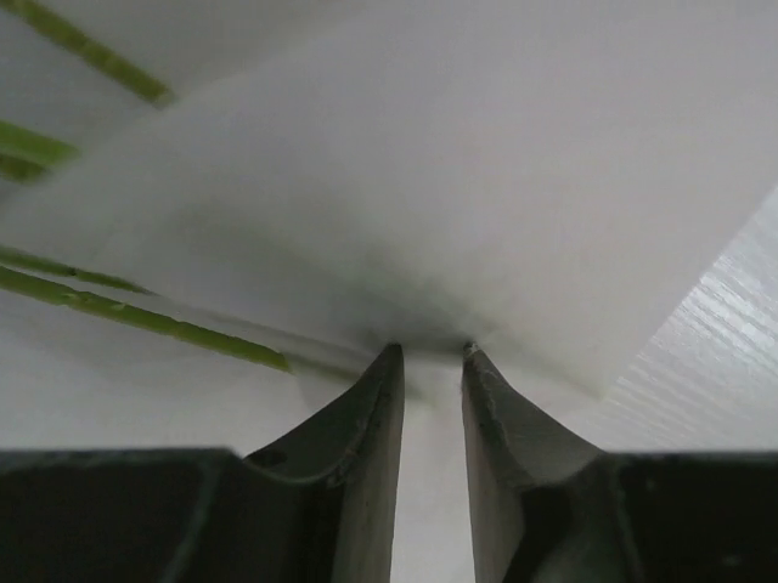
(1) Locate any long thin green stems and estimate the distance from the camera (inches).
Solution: [101, 304], 5.0 inches
